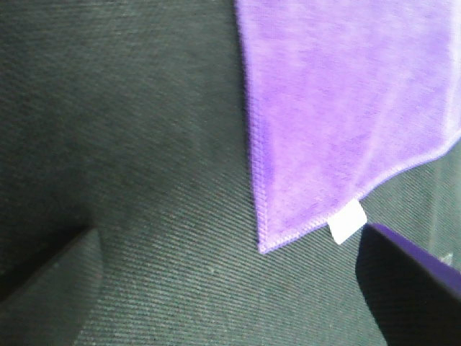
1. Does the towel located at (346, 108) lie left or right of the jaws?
right
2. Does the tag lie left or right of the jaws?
right
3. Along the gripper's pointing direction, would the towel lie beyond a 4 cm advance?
yes
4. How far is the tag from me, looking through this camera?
around 20.0 cm
